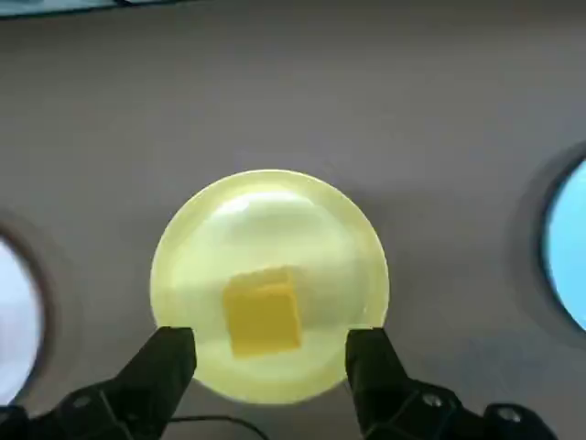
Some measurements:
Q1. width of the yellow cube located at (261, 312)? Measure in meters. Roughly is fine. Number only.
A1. 0.05

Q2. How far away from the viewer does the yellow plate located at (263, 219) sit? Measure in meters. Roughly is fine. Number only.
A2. 0.28

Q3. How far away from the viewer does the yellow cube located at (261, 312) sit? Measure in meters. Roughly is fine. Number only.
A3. 0.24

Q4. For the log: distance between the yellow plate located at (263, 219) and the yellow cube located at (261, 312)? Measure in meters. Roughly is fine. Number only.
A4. 0.08

